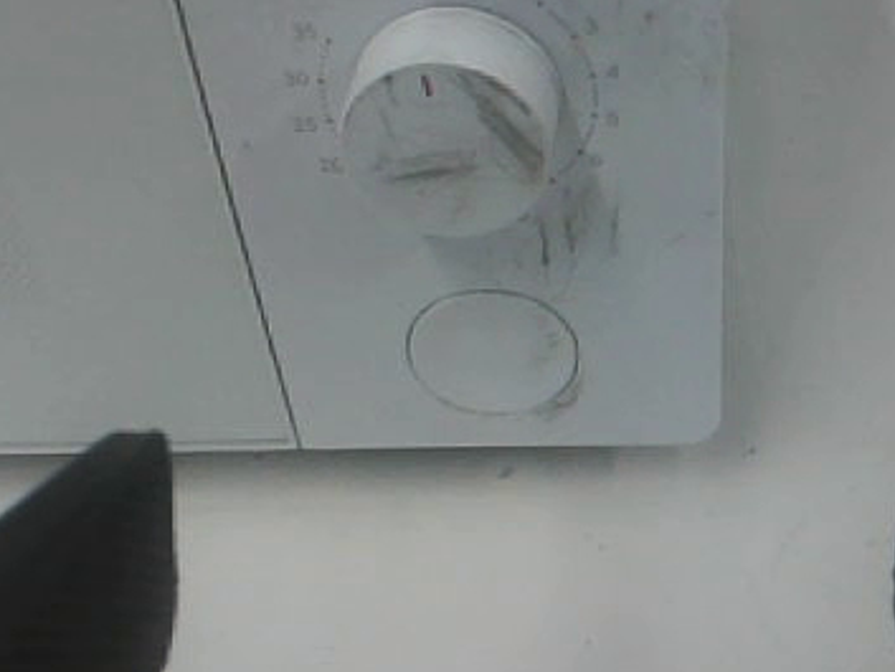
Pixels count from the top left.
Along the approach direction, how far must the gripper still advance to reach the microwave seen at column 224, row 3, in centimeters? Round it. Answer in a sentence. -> Depth-wise, along the approach, the microwave seen at column 224, row 3 lies in front of the fingers by 11 centimeters.
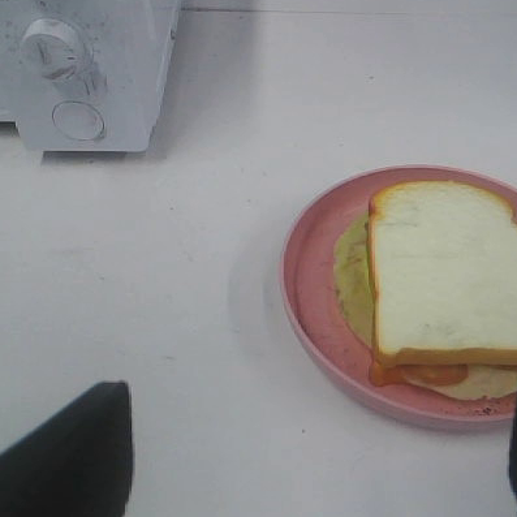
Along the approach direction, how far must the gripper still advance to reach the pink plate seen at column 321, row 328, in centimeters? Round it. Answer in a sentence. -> Depth-wise, along the approach, the pink plate seen at column 321, row 328 lies in front of the fingers by 28 centimeters.
